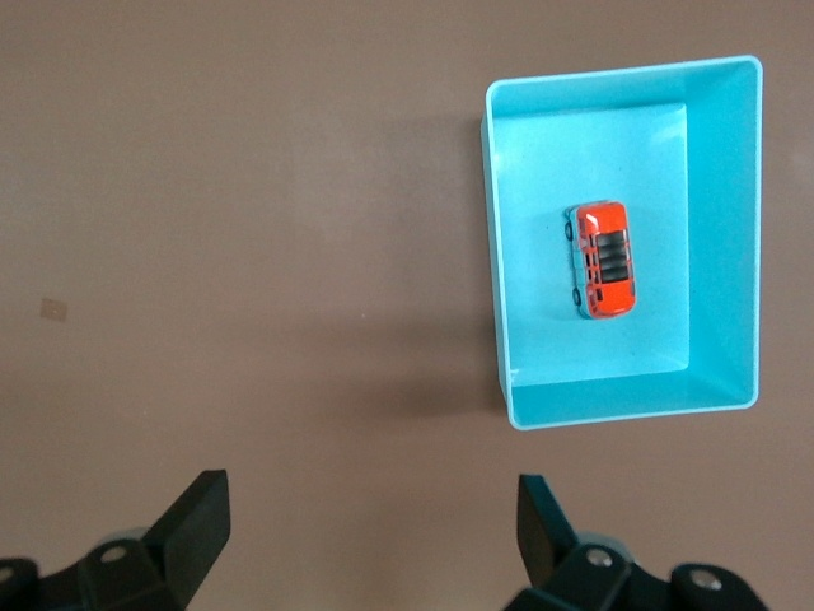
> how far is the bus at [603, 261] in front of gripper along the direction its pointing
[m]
0.33 m
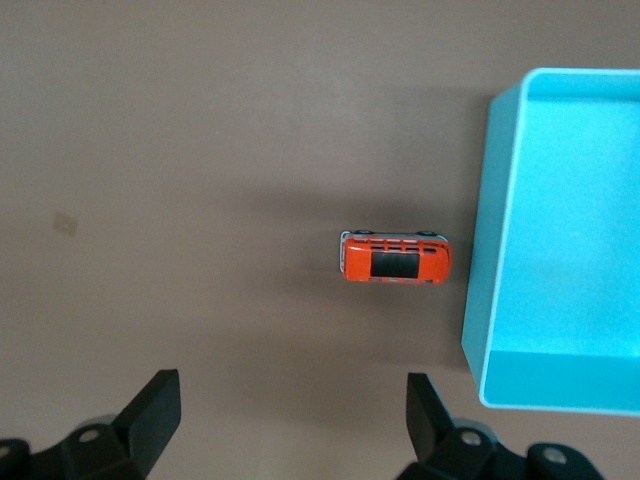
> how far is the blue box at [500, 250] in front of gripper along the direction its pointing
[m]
0.18 m
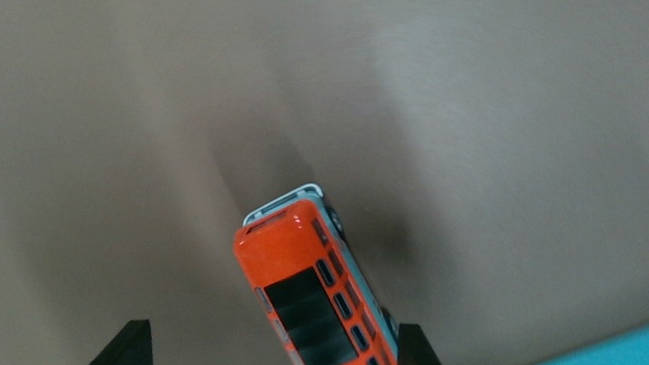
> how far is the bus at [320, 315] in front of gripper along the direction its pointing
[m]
0.02 m
